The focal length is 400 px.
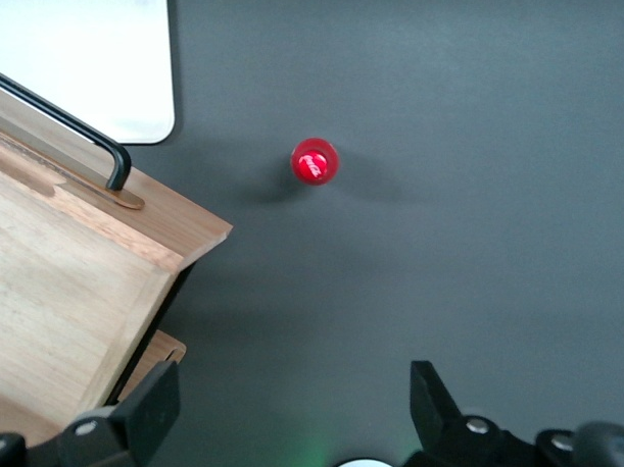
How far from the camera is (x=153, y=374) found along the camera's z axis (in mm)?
126

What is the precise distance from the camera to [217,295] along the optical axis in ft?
1.921

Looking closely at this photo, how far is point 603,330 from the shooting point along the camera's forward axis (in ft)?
1.929

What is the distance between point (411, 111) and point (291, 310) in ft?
1.081

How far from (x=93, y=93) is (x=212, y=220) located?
31.0cm

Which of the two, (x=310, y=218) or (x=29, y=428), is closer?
(x=29, y=428)

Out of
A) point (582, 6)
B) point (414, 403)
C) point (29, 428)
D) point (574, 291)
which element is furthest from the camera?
point (574, 291)

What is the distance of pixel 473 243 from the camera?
1.846 ft

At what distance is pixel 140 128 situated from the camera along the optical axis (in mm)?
535

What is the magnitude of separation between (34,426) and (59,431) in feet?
0.074

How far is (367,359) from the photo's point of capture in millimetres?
603

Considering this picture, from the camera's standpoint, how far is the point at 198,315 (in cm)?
59.3

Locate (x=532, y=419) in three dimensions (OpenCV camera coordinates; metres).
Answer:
(0.353, 0.298, 0.621)

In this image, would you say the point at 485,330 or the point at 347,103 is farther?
the point at 485,330

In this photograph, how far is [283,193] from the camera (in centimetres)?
55.2

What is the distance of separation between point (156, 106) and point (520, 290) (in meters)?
0.579

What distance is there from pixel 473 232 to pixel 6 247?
545 millimetres

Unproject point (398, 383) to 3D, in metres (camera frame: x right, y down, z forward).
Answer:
(0.135, 0.235, 0.611)

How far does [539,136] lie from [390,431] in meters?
0.499

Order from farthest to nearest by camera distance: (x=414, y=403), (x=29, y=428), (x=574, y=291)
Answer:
1. (x=574, y=291)
2. (x=29, y=428)
3. (x=414, y=403)

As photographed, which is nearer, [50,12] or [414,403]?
[414,403]

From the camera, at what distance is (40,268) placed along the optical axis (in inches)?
13.90

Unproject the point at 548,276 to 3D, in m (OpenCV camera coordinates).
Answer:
(0.348, 0.064, 0.571)
